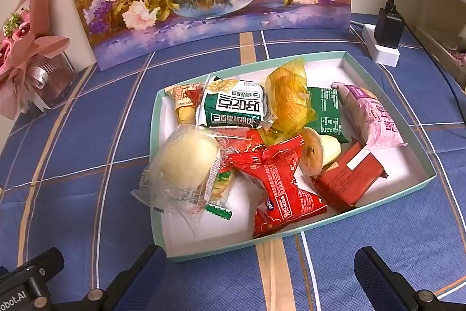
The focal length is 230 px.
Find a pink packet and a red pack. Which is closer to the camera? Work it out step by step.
Pink packet: pixel (365, 112), depth ≈ 21.6 cm
Red pack: pixel (271, 167), depth ≈ 18.2 cm
Compare the depths: 18.2 < 21.6
Closer to the camera: red pack
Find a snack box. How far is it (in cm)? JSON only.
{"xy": [406, 164], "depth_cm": 22.7}
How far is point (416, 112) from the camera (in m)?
0.266
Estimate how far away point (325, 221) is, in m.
0.181
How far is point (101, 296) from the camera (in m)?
0.060
